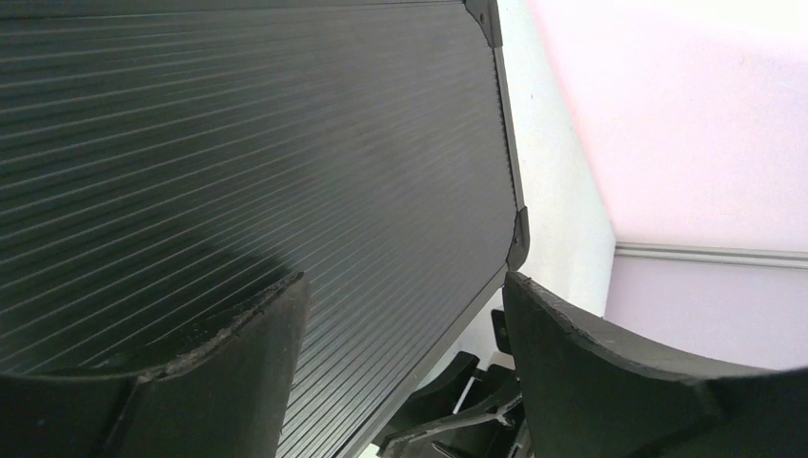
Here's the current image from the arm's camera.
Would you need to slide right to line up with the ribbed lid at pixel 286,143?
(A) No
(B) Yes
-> A
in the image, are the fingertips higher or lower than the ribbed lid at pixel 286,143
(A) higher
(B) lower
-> B
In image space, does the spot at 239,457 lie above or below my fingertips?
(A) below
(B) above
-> A
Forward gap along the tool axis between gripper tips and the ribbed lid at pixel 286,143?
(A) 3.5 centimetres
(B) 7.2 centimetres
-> A
